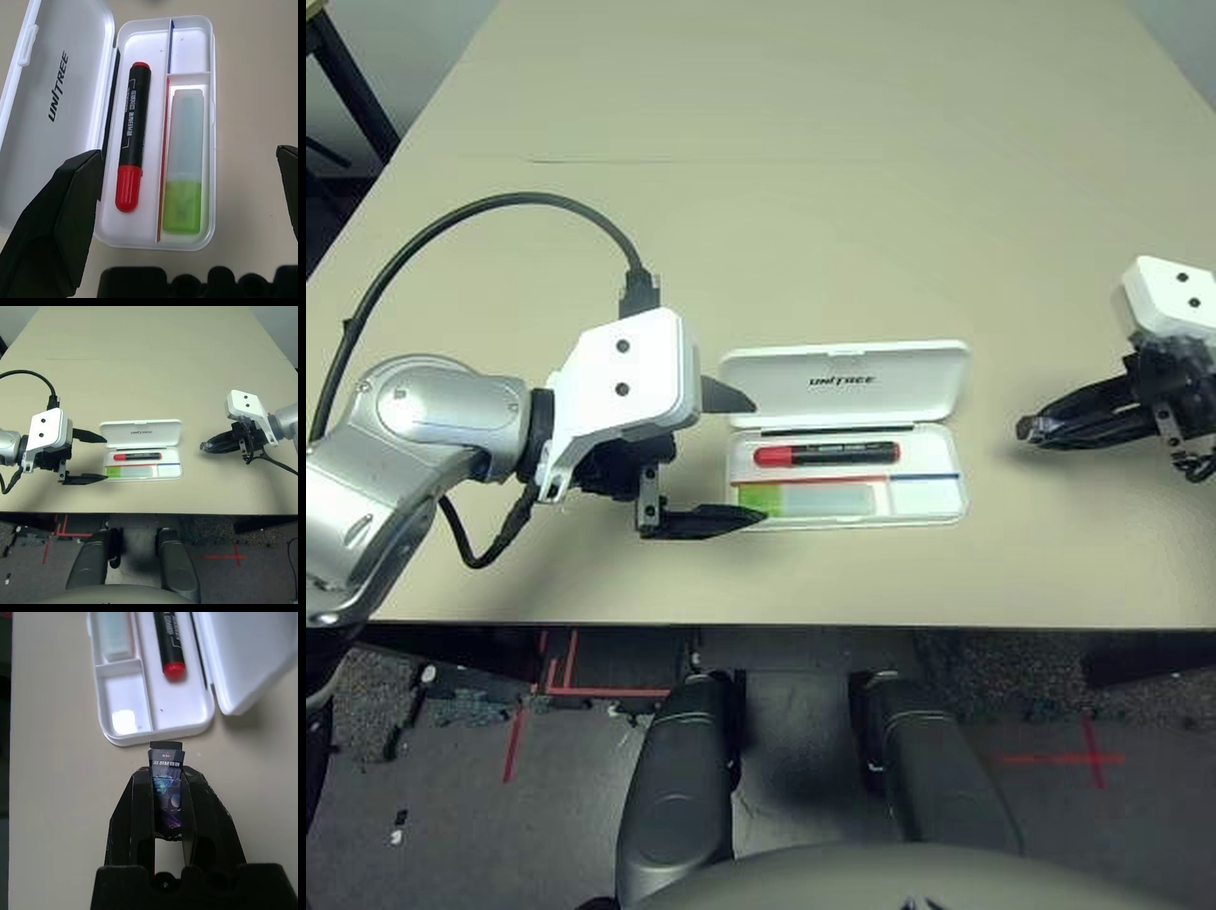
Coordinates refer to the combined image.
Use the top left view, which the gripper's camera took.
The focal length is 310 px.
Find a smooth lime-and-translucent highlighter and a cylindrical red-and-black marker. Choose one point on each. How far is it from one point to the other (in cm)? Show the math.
Smooth lime-and-translucent highlighter: pixel (184, 170), depth ≈ 23.0 cm
Cylindrical red-and-black marker: pixel (132, 135), depth ≈ 23.6 cm
Difference in the image plane ≈ 4.7 cm
Depth difference = 23.6 - 23.0 = 0.6 cm
Distance = √(difference in the image plane² + depth difference²) = √(4.7² + 0.6²) = 4.7 cm
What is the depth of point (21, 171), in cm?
17.2
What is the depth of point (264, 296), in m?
0.061
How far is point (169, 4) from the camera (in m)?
0.302
